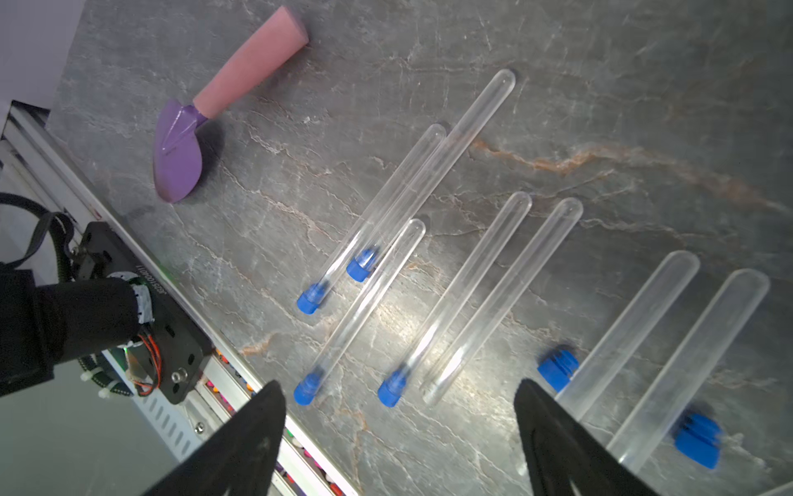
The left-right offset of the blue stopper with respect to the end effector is 0.007 m to the left.
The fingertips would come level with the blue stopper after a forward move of 0.064 m.
